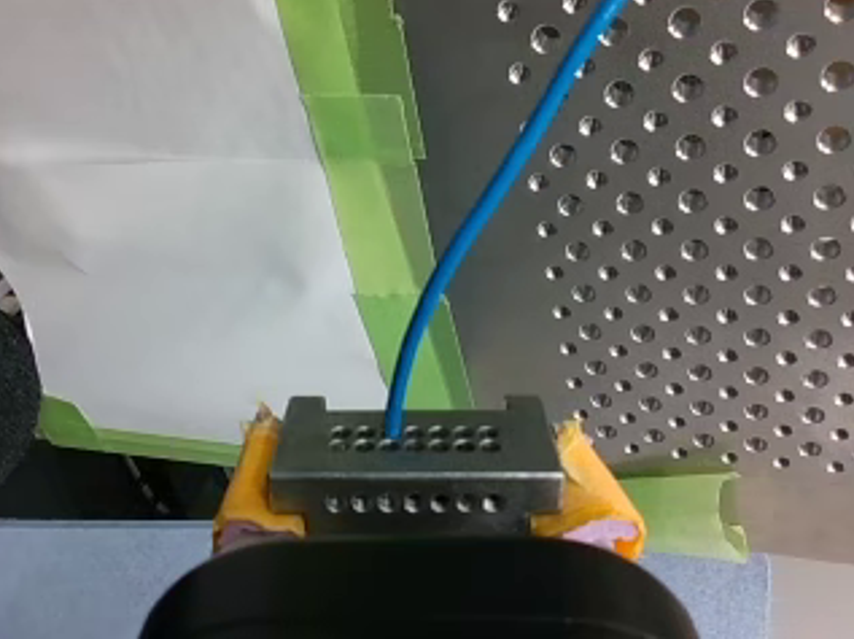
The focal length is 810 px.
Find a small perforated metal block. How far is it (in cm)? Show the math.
Location: (462, 478)
Edges: (273, 465), (559, 465)
Size in pixels = 559 - 273 = 286 px
Actual size ≈ 4.0 cm
Distance = focal length · actual size / size in pixels = 810 · 4.0 / 286 = 11.3 cm
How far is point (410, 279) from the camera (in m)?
0.337
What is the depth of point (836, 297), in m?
0.276
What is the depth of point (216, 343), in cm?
42.3
